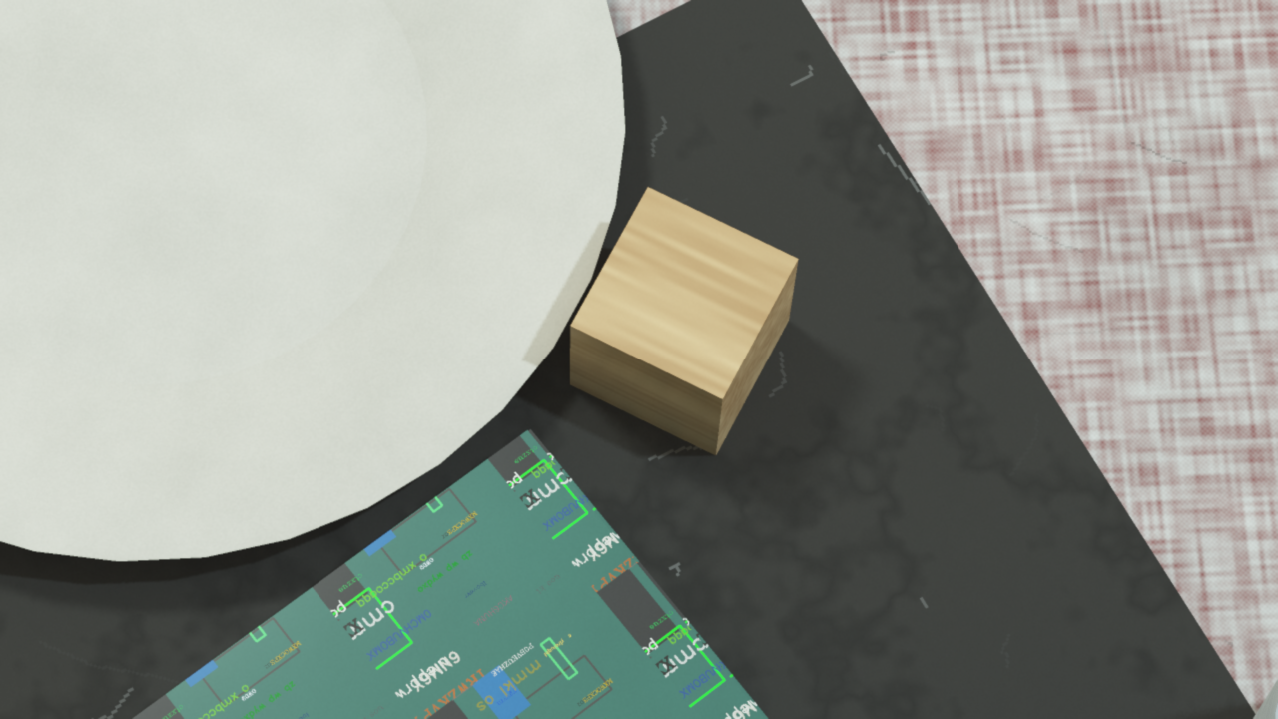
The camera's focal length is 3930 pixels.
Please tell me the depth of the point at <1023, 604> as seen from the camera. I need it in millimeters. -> 996 mm
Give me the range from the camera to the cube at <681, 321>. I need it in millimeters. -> 976 mm
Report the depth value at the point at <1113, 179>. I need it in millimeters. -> 1039 mm
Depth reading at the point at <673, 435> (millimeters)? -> 1010 mm
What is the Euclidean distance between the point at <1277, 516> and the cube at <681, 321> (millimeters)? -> 164 mm
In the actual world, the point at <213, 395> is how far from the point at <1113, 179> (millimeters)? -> 243 mm
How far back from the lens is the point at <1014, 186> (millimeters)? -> 1038 mm
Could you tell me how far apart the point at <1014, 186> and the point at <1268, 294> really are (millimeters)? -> 72 mm
